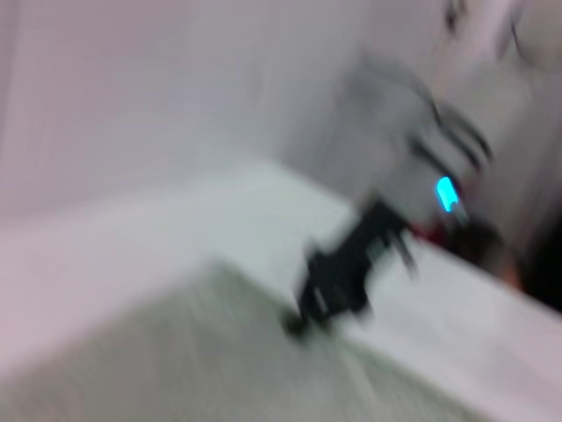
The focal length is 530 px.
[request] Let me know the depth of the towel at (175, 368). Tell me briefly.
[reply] Maybe 37.2 centimeters.
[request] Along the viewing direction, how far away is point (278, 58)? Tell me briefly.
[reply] That's 74.4 centimeters.
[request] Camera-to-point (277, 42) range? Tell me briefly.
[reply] About 72.2 centimeters.
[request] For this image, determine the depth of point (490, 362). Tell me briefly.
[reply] It's roughly 55.2 centimeters from the lens.
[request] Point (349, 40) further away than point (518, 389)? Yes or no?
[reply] Yes.
